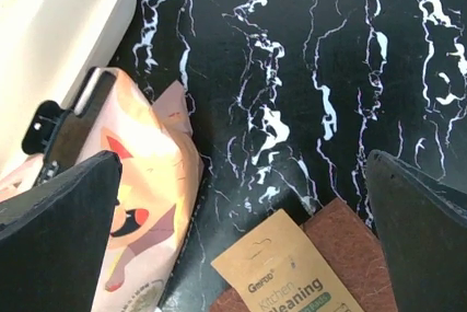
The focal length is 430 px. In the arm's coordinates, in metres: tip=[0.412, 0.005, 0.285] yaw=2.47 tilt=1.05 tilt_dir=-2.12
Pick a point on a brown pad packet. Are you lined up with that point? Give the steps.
Brown pad packet: pixel (294, 296)
Spot straight below the gripper: (304, 174)
Offset right in the picture ≈ -0.006 m
Offset up in the picture ≈ -0.098 m
Picture right, in the arm's axes = (cos(yaw), sin(yaw)) = (cos(2.47), sin(2.47)) = (-0.783, 0.622)
Picture up, in the arm's axes = (-sin(yaw), cos(yaw)) = (-0.622, -0.783)
Move = offset right · picture right + offset up · picture up = -0.006 · (-0.783, 0.622) + (-0.098) · (-0.622, -0.783) = (0.066, 0.073) m
Target = tip + move = (0.412, 0.005) + (0.066, 0.073) = (0.478, 0.078) m
Distance to move = √(0.066² + 0.073²) = 0.098 m
Lined up (within 0.02 m)? 0.098 ≥ 0.02, so no
